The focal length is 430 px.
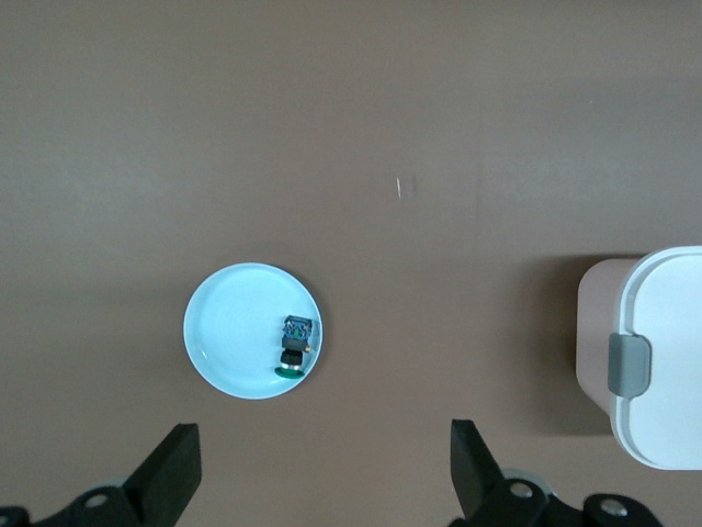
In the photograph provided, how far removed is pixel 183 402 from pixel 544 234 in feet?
1.79

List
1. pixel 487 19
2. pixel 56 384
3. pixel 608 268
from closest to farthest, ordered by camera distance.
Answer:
1. pixel 608 268
2. pixel 487 19
3. pixel 56 384

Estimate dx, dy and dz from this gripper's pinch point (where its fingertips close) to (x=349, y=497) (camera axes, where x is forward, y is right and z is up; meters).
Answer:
(0.441, 0.003, -0.266)

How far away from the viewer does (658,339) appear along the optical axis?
43.1 centimetres

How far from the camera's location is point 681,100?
21.54 inches

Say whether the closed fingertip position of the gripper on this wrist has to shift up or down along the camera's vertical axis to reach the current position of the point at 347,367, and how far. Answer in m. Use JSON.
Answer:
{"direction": "down", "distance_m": 0.074}

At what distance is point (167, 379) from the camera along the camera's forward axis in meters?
0.59

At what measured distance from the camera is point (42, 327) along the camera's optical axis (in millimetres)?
581

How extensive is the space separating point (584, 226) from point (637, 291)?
16.1 centimetres

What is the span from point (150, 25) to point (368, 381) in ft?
1.79

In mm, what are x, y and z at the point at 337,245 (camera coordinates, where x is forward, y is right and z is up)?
(568, -23, 30)

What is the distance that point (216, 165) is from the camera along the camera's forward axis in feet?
1.83

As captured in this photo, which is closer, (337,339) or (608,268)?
(608,268)

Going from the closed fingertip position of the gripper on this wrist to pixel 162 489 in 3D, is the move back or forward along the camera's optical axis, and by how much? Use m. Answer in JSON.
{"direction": "back", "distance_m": 0.043}

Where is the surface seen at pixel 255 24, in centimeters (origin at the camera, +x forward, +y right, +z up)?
(53.9, -12.7, 31.1)

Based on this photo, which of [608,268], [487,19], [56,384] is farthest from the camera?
[56,384]

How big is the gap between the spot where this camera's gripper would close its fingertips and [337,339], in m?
0.42

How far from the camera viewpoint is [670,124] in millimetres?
550

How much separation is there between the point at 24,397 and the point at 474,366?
63.0cm

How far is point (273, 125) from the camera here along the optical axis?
55.2cm

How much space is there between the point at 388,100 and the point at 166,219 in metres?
0.33

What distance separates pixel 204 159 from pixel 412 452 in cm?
49.2

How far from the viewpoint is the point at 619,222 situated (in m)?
0.56

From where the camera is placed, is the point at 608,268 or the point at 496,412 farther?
the point at 496,412

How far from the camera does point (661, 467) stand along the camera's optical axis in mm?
450

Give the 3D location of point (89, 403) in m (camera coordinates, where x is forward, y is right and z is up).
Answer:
(0.592, -0.373, -0.190)
